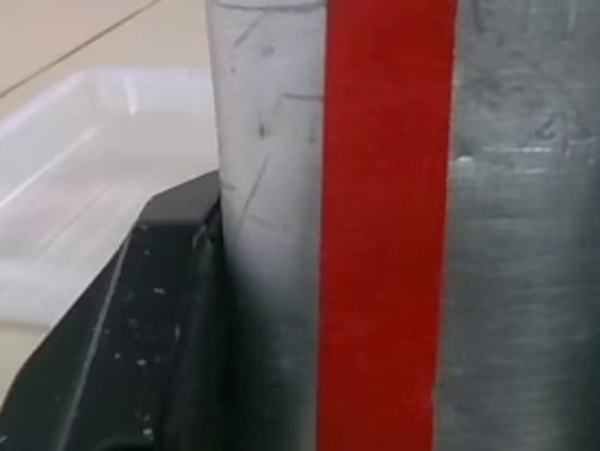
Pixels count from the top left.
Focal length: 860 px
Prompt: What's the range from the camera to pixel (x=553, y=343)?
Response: 2.7 inches

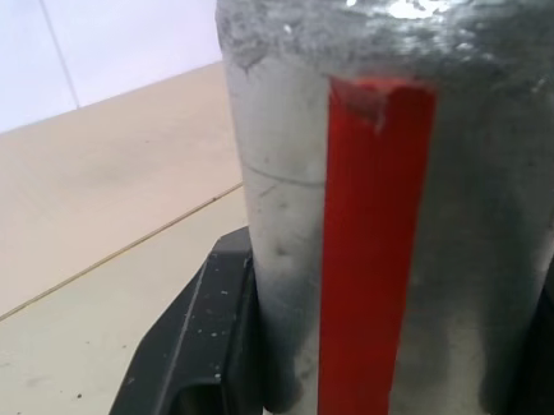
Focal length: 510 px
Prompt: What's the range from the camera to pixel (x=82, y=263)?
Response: 12.1 inches

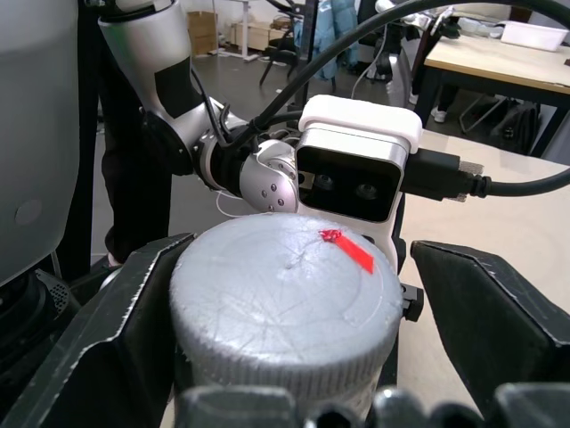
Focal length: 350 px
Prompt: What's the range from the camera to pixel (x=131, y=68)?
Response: 11.2 inches

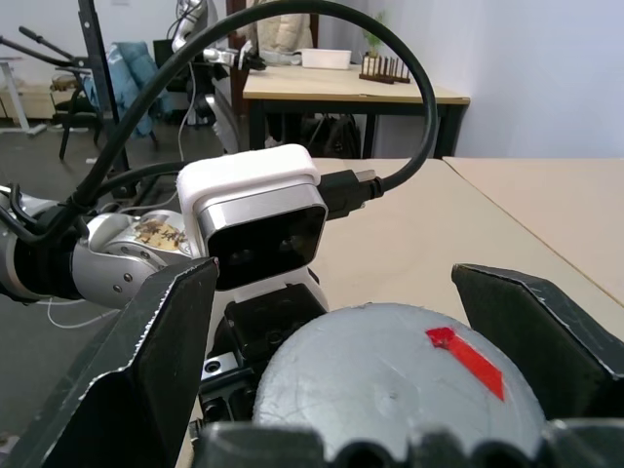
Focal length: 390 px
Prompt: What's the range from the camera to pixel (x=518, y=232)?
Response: 18.6 inches

